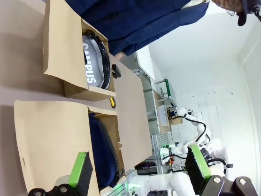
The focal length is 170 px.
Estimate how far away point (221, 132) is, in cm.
302.3
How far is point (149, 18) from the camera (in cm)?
73.7
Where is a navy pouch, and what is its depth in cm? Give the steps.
Pixel: (103, 153)
Edge pixels: (101, 119), (112, 187)
Span in the image = sqrt((112 - 101)^2 + (187 - 119)^2) = 69 px
Real span: about 20.2 cm
Depth = focal length * real span / span in the image = 170 * 20.2 / 69 = 49.8 cm
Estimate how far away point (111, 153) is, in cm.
45.4
